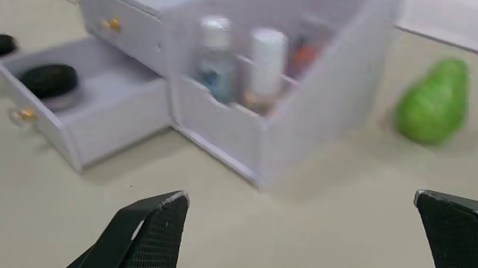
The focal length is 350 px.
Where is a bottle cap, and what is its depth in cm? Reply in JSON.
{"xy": [269, 45], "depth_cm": 24.7}
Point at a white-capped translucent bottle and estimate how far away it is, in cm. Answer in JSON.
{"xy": [217, 65], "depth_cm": 29.0}
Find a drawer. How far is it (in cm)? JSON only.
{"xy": [119, 109], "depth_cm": 29.1}
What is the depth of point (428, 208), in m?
0.10
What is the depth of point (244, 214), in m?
0.27
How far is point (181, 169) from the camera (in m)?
0.31
